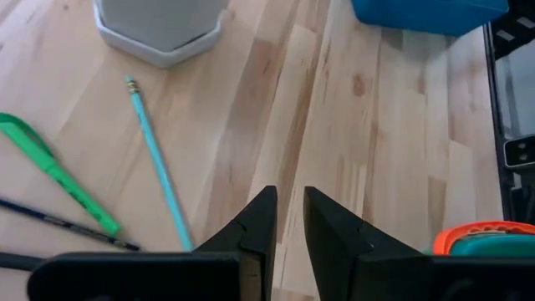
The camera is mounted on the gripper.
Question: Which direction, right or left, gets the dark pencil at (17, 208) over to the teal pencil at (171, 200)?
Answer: right

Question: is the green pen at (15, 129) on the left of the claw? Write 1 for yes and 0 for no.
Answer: 1

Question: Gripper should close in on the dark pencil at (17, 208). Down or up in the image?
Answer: down

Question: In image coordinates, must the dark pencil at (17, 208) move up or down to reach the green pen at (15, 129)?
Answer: up

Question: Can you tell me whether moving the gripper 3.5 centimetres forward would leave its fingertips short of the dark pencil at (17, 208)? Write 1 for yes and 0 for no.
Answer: 1

